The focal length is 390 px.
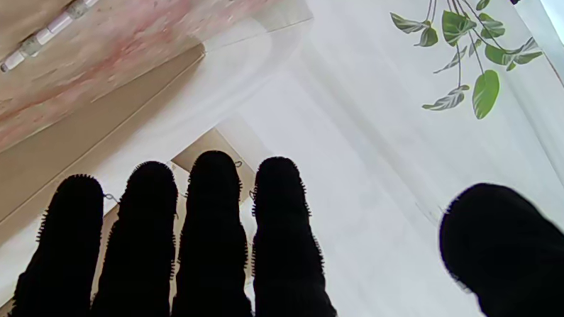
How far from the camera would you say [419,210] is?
0.824 m

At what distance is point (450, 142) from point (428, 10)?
11.36 inches

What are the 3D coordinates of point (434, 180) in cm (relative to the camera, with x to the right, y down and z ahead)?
(30.3, 4.4, 86.1)

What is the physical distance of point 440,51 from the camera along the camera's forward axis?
921 mm

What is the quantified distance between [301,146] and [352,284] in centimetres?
25.3

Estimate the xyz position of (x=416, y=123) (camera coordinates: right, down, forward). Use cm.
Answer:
(27.1, -7.4, 86.5)

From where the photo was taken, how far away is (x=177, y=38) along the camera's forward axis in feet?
1.623

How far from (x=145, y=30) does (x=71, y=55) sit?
92 mm

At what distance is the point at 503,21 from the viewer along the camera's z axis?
997 mm

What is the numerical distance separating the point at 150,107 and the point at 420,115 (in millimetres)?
570

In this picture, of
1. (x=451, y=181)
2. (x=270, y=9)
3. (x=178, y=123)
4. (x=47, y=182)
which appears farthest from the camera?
(x=451, y=181)

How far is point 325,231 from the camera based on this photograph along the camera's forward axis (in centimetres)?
69.6

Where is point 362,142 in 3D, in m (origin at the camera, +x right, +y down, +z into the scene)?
(0.147, -0.032, 0.784)

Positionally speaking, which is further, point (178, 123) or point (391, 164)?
point (391, 164)

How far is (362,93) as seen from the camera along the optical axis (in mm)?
811

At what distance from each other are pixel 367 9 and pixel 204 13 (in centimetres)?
47.9

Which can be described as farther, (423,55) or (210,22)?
(423,55)

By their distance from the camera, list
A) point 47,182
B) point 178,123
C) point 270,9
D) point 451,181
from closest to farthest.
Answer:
1. point 47,182
2. point 178,123
3. point 270,9
4. point 451,181

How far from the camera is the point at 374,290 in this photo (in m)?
0.726

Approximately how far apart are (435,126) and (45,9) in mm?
816

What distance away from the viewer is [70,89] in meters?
0.394

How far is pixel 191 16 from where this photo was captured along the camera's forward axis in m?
0.443

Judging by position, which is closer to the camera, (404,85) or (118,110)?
(118,110)
